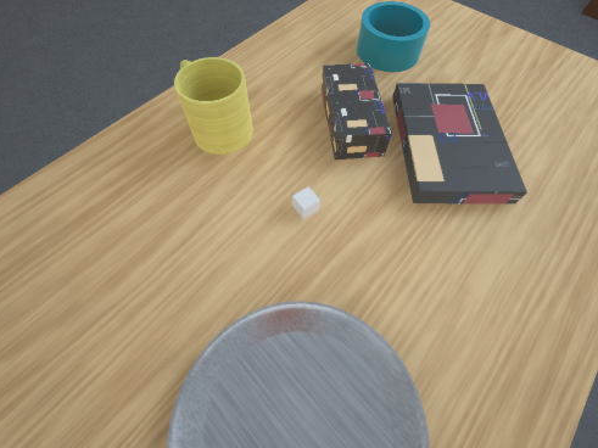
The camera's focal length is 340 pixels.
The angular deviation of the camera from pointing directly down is 29 deg.
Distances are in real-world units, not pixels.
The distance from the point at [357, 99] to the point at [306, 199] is 5.6 inches.
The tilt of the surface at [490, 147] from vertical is 90 deg.
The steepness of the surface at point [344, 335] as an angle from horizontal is 20 deg.
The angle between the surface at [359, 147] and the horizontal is 90 deg.
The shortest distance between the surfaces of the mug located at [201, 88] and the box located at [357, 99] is 3.7 inches.
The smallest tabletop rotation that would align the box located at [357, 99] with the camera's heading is 6 deg.
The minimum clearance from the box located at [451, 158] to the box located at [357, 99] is 0.9 inches.
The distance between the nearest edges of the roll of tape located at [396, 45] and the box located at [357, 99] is 1.8 inches.
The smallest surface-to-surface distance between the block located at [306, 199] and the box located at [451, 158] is 4.1 inches.
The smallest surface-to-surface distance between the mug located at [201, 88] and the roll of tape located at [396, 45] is 7.8 inches.
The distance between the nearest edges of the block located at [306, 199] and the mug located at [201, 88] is 4.0 inches.
